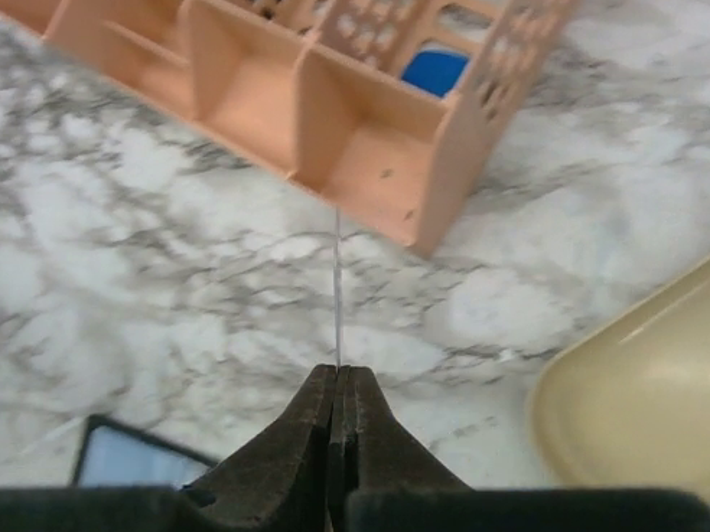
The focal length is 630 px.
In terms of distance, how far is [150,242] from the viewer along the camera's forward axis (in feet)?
1.419

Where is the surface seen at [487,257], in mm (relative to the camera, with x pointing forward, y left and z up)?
(352, -75, 5)

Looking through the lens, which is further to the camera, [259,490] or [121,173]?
[121,173]

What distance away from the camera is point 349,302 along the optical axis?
37.6 centimetres

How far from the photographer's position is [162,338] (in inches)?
16.42

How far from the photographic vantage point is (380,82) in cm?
29.7

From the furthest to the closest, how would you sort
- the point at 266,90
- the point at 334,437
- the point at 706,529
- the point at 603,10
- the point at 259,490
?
the point at 266,90 → the point at 603,10 → the point at 334,437 → the point at 259,490 → the point at 706,529

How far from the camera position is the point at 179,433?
0.401m

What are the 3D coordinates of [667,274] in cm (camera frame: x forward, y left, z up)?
(31.8, -16.2, -0.5)

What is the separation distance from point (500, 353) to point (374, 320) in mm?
75

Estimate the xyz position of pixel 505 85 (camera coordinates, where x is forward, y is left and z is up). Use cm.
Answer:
(32.2, -7.7, 9.2)

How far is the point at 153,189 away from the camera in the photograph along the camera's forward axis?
17.26 inches

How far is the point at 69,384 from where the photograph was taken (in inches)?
17.23

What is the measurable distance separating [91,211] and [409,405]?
0.269m

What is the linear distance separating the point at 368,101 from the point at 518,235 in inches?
4.36

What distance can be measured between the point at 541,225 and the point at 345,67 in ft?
0.446

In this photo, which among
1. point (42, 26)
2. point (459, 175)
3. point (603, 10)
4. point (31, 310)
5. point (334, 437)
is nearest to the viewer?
point (334, 437)

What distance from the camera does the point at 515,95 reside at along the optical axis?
0.347 meters

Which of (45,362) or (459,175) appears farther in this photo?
(45,362)

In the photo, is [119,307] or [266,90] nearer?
[266,90]

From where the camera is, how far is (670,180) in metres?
0.325

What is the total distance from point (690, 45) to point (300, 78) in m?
0.208

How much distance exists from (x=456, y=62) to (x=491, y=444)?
21.4 cm
